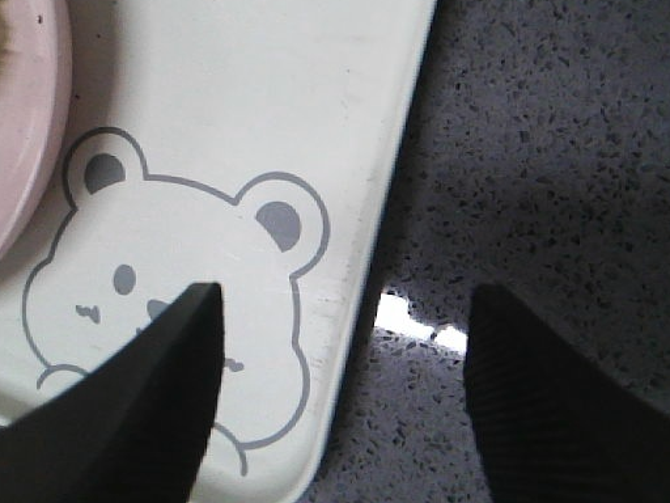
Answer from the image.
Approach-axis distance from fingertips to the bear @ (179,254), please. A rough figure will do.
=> Around 9 cm forward.
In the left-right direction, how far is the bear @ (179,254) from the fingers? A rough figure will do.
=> Around 6 cm to the left.
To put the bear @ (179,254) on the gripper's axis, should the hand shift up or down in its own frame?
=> It's down.
